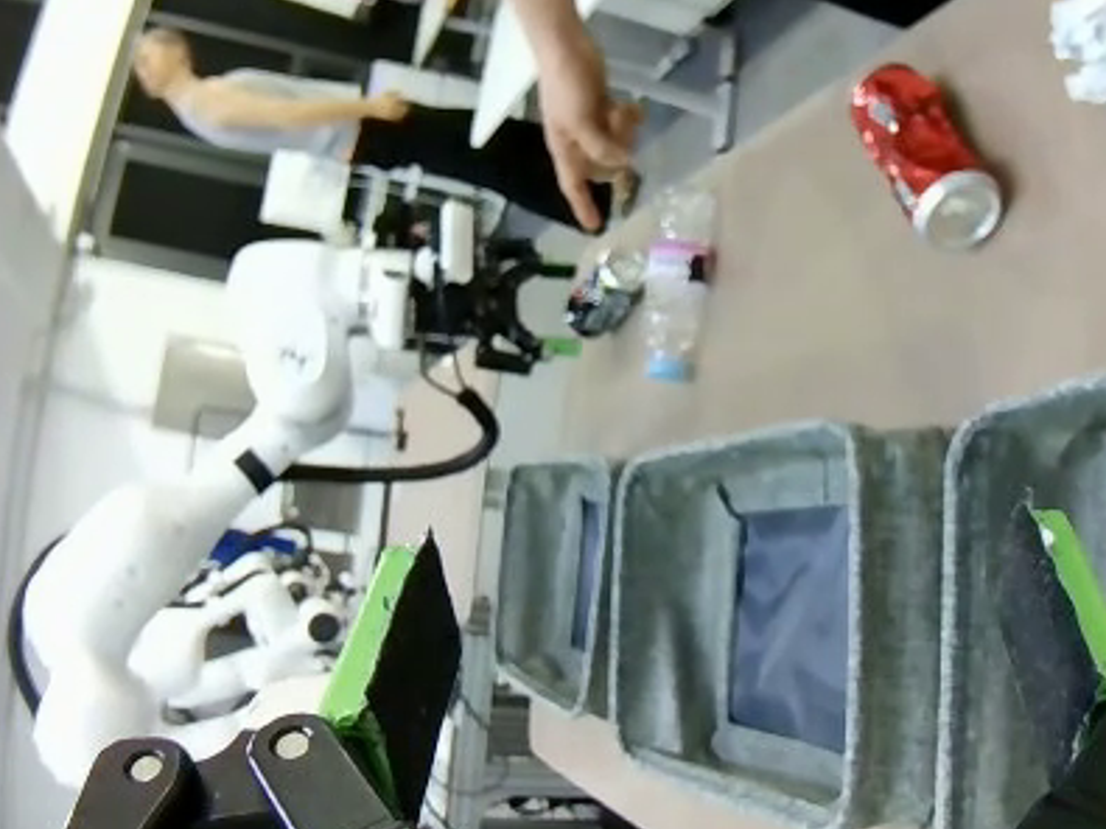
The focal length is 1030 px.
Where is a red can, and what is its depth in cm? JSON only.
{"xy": [947, 191], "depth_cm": 52.7}
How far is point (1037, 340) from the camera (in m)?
0.503
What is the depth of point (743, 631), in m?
0.702
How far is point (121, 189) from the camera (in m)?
5.198
